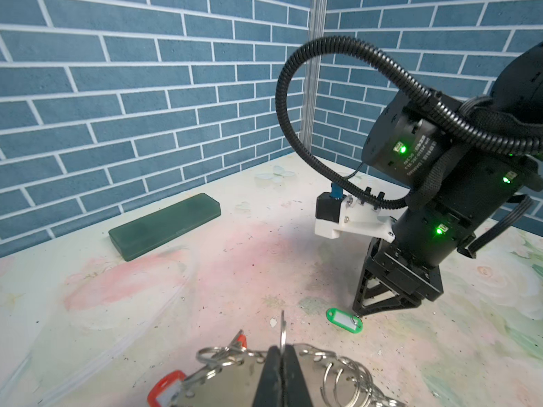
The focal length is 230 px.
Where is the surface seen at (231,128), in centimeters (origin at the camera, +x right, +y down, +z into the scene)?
(-11.3, -19.1, 66.9)

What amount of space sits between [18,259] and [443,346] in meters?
0.67

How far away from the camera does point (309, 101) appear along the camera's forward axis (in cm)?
83.3

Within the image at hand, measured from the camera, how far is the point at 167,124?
1.787 ft

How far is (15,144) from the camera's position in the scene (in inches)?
15.50

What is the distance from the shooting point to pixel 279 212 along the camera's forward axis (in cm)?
52.7

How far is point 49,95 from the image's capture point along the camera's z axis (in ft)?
1.32

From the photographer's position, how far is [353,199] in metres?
0.28

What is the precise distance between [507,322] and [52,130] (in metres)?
0.77

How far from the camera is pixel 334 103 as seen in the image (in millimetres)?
786

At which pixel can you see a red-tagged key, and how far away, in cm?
(165, 389), 23.8 cm

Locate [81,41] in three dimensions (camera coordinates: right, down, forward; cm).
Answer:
(-30.5, -24.3, 40.6)

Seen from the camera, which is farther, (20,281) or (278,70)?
(278,70)

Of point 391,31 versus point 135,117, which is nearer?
point 135,117

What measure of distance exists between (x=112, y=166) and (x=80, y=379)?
1.227 ft

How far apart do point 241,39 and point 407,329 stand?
66.0 centimetres

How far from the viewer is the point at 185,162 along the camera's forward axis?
2.002 ft

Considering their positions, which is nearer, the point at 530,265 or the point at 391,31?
the point at 530,265
